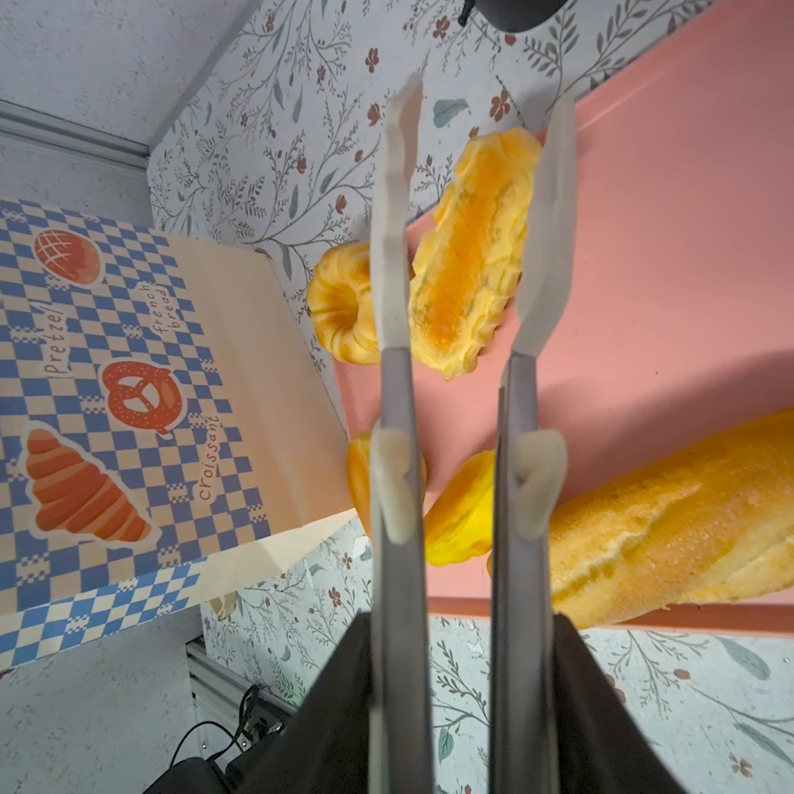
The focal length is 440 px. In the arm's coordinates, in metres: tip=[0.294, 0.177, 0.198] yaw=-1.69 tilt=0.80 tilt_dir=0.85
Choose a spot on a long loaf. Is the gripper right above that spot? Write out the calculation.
Long loaf: pixel (713, 501)
Spot straight below the gripper: (650, 496)
Error right in the image ≈ 0.025 m
Error up in the image ≈ 0.003 m
Image right, in the arm's axes = (cos(yaw), sin(yaw)) = (cos(-1.69), sin(-1.69)) = (-0.119, -0.993)
Image up, in the arm's axes = (-sin(yaw), cos(yaw)) = (0.993, -0.119)
Move = error right · image right + error up · image up = 0.025 · (-0.119, -0.993) + 0.003 · (0.993, -0.119) = (0.000, -0.025) m
New position = tip + move = (0.294, 0.177) + (0.000, -0.025) = (0.294, 0.152) m
Length of the move = √(0.000² + (-0.025)²) = 0.025 m
Lined up (within 0.02 m)? 0.025 ≥ 0.02, so no
